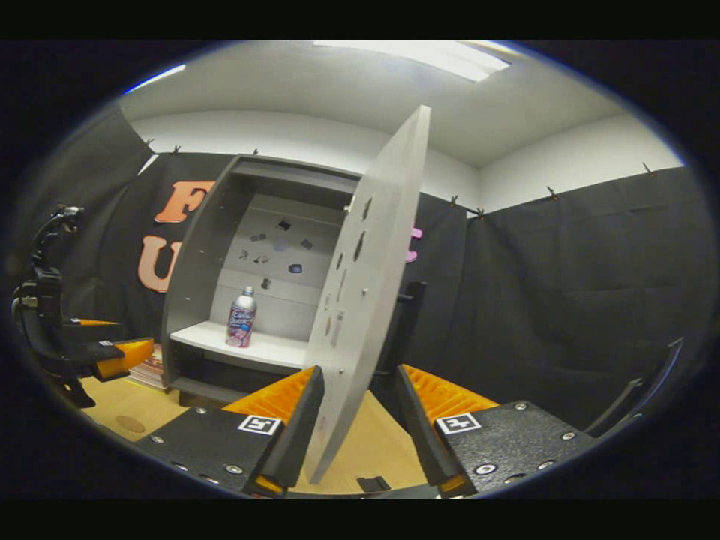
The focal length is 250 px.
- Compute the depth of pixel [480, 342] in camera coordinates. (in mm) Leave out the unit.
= 991
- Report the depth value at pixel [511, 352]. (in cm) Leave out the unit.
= 80.2
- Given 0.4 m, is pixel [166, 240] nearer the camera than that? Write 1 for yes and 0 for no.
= 0
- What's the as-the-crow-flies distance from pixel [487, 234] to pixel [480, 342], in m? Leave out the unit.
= 0.669
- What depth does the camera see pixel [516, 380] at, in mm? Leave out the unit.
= 711
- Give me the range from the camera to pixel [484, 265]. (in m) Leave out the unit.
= 1.145
